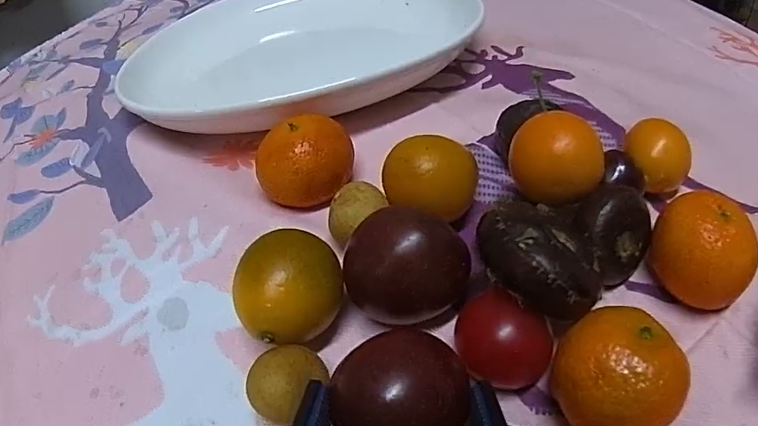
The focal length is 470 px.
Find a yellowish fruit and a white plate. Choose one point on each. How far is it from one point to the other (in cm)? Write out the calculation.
Yellowish fruit: at (288, 289), depth ~ 13.9 cm
White plate: at (334, 42), depth ~ 30.8 cm
Offset in the image plane ~ 17.6 cm
Depth offset = 30.8 - 13.9 = 16.9 cm
Distance = sqrt(offset in the image plane**2 + depth offset**2) = sqrt(17.6**2 + 16.9**2) = 24.4 cm
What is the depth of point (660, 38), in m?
0.307
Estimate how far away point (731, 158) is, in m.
0.210
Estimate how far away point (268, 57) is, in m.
0.303
